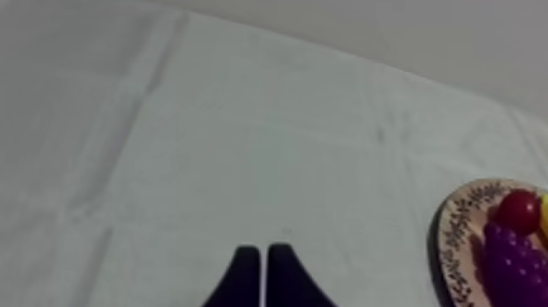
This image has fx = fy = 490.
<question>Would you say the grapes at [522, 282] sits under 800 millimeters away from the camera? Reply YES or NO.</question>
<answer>YES</answer>
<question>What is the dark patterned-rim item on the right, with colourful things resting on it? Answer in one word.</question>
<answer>Plate</answer>
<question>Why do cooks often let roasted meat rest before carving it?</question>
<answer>So it keeps more of its juices</answer>
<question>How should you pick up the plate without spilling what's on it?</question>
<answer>Grip the rim and keep it level</answer>
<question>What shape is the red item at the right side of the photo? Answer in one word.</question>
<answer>Round</answer>
